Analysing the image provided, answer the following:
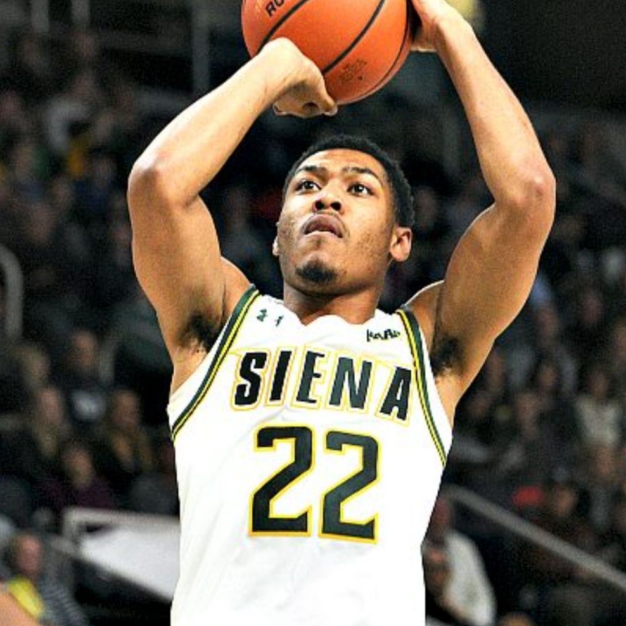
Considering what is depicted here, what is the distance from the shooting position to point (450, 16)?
4.71 meters

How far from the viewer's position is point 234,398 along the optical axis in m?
4.46

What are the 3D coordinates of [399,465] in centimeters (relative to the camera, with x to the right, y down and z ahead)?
(21, 37, 438)

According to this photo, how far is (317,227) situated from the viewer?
182 inches

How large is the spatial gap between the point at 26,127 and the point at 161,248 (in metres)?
8.89

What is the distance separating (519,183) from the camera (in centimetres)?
455

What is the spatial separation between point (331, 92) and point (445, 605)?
6.13m

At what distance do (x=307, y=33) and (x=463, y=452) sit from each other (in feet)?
26.6

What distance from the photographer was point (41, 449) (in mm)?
10463

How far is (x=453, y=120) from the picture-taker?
627 inches

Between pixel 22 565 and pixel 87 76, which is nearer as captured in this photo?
pixel 22 565

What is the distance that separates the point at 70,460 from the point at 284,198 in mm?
5773

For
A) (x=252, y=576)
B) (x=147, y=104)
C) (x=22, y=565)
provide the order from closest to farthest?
(x=252, y=576) < (x=22, y=565) < (x=147, y=104)

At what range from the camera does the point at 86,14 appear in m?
15.3

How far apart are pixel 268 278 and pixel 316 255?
806cm

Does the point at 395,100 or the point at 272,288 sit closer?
the point at 272,288

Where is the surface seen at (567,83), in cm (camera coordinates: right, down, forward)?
(236, -212, 1689)

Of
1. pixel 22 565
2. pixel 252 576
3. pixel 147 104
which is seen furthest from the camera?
pixel 147 104

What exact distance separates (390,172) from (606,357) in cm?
895

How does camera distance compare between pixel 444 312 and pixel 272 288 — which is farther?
pixel 272 288

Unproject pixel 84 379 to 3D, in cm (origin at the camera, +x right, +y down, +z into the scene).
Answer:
(-142, 41, 1131)

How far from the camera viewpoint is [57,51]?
14137 millimetres

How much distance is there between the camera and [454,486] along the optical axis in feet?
38.9
